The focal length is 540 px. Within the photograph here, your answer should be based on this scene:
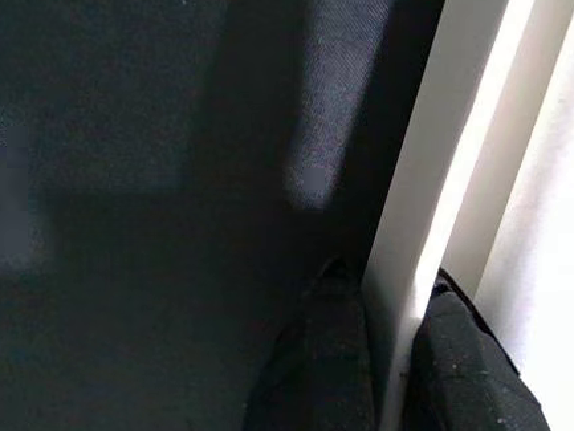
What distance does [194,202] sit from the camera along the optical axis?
10.8cm

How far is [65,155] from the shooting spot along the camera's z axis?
0.349 ft

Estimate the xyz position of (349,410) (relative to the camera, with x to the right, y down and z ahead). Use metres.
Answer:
(0.007, 0.023, 0.062)

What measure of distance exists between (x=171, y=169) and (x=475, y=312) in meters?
0.063

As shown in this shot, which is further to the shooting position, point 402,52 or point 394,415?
point 402,52

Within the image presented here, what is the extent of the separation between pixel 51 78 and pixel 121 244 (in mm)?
34

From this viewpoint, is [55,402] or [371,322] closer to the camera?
[371,322]

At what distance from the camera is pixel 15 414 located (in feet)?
0.394

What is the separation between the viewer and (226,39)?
102 mm

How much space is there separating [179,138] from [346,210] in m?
0.035

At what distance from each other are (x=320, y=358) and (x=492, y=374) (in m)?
0.022

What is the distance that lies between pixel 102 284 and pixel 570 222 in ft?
0.298

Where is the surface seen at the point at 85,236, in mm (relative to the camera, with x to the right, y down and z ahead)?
(-40, 4, 110)

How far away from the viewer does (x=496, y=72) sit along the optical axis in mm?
68

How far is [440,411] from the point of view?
0.062 m

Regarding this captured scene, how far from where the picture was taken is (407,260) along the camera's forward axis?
0.075 m

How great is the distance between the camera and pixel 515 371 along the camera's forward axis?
0.069m

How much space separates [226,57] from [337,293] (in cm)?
5.1

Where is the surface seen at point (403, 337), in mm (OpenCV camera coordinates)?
(16, 17, 73)

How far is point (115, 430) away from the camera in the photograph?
0.121 meters
